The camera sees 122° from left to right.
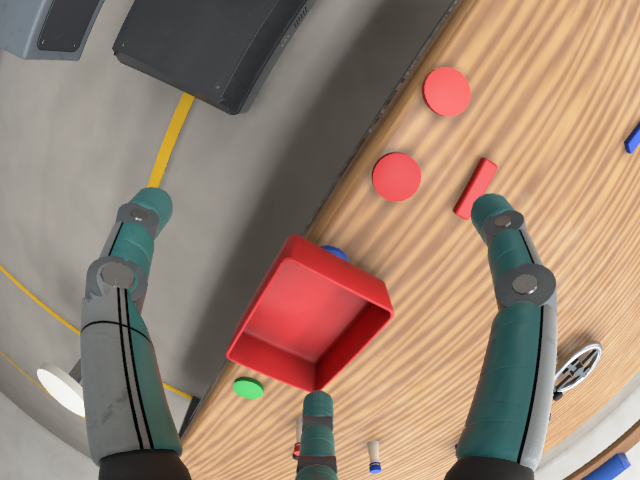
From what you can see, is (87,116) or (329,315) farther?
(87,116)

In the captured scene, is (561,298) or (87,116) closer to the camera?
(561,298)

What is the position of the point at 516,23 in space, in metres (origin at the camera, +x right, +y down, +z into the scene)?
(0.187, -0.206, 0.189)

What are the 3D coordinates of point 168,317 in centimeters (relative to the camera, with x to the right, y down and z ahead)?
(-74.6, 38.2, 131.8)

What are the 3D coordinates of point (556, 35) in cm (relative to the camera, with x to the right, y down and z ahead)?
(24.1, -20.8, 18.7)

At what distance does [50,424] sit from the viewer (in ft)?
7.865

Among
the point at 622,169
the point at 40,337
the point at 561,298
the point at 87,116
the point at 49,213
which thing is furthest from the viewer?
the point at 40,337

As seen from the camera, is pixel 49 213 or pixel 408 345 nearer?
pixel 408 345

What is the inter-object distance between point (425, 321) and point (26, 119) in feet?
5.913

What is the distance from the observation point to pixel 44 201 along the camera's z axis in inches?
41.99

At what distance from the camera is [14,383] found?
2.048m

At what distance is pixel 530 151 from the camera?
9.54 inches

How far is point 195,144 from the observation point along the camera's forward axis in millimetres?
978

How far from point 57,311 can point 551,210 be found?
7.541 feet

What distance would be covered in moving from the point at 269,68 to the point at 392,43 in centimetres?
41.3

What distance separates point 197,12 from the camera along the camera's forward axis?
0.579 metres

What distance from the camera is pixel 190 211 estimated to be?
1.086 meters

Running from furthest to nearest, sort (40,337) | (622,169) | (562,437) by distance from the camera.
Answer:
(40,337), (562,437), (622,169)

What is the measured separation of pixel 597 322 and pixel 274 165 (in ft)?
3.282

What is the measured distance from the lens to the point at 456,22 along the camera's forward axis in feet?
0.658

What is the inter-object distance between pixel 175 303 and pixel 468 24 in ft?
4.716

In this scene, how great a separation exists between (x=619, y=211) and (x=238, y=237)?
3.698 ft

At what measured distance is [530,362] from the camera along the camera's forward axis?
48mm
